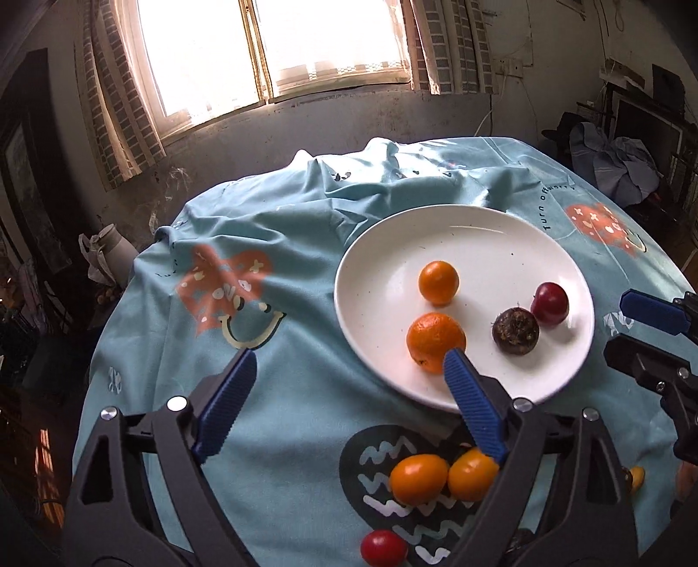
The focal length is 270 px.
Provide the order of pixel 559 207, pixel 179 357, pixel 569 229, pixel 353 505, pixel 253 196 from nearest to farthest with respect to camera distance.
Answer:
pixel 353 505 < pixel 179 357 < pixel 569 229 < pixel 559 207 < pixel 253 196

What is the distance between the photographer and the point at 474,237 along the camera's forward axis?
298 millimetres

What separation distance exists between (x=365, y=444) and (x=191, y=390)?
15.6 centimetres

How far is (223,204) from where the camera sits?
1.604 ft

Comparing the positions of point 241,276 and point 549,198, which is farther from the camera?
point 549,198

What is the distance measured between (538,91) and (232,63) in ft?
4.30

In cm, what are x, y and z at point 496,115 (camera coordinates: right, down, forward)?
(63.1, -69.0, 86.7)

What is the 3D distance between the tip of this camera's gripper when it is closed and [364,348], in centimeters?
6.5

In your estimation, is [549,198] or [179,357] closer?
[179,357]

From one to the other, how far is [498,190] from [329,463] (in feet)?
1.32

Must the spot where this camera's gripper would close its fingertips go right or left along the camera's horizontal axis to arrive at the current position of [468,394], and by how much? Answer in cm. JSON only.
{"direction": "right", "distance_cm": 4.5}

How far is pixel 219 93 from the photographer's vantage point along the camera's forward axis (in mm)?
735

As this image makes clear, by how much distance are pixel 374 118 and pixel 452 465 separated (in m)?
1.07

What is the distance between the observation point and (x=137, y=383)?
0.20 meters

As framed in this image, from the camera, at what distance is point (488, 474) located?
11.3 centimetres

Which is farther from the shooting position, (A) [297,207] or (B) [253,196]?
(B) [253,196]

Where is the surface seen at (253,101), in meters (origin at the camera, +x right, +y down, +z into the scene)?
(-0.344, -0.629, 0.768)

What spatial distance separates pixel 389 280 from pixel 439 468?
0.608ft

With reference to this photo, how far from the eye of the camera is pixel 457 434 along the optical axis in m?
0.15

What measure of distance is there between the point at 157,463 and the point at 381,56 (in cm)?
118.6

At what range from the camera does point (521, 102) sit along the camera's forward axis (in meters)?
0.83

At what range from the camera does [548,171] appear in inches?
15.16

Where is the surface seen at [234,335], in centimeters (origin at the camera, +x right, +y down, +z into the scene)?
(-11.8, 6.1, 25.5)

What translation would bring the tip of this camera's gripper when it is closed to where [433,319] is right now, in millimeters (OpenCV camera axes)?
(59, -5, 49)

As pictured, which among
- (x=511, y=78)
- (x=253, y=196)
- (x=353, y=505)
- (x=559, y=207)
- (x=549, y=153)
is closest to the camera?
(x=353, y=505)

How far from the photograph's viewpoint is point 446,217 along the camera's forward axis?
0.31 meters

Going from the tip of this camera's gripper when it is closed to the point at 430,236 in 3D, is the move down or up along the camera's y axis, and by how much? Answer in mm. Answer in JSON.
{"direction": "up", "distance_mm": 83}
